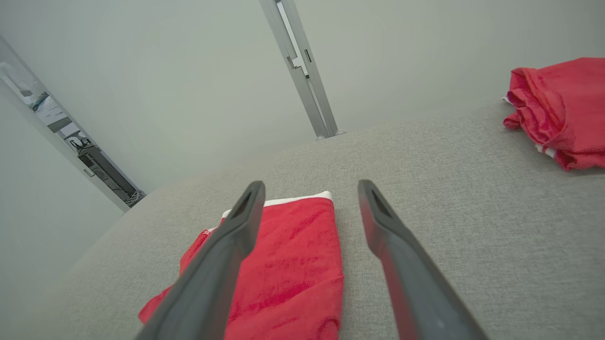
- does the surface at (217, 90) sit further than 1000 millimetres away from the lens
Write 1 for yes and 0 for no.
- 0
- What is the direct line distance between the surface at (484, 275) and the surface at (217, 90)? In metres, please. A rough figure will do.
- approximately 0.80 metres
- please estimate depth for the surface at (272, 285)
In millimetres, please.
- approximately 183 millimetres
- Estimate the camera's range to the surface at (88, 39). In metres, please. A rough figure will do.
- approximately 0.74 metres
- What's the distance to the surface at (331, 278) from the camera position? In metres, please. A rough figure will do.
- approximately 0.19 metres
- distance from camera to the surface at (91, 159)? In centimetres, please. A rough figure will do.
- approximately 102 centimetres
